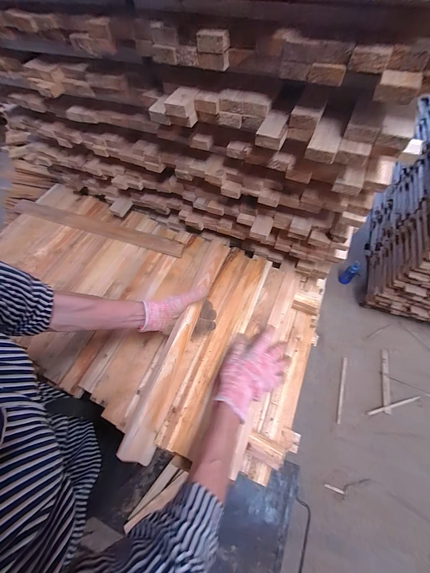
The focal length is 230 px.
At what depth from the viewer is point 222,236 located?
2.293ft

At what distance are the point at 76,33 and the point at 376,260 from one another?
239.8 cm

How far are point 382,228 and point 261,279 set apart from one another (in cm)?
213.5

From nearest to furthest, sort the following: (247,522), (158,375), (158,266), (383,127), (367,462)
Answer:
(383,127) < (158,375) < (158,266) < (247,522) < (367,462)

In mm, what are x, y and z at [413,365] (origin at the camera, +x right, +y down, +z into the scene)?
(1631, 652, 1919)

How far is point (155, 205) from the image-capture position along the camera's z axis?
696 mm

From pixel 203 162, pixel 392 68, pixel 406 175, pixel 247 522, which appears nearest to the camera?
pixel 392 68

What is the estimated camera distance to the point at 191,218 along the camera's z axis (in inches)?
25.99

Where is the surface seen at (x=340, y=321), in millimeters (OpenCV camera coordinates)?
(1154, 326, 2147)

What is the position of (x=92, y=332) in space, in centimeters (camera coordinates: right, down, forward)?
(-30.0, 11.2, 57.0)

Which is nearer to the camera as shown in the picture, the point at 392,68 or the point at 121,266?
the point at 392,68

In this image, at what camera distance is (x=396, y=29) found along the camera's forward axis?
290 mm

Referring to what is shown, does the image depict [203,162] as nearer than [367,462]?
Yes

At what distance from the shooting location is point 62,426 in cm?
40.4

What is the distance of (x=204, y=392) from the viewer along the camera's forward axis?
0.500 metres

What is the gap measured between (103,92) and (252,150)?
33.2 cm

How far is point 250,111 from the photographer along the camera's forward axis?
38.7cm

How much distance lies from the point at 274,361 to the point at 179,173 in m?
0.470

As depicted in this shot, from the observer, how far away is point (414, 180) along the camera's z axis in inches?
73.70

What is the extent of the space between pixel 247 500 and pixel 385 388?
1487 millimetres

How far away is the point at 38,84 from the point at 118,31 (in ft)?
0.860

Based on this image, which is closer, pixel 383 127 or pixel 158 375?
pixel 383 127

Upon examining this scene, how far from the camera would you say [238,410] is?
38.9 centimetres
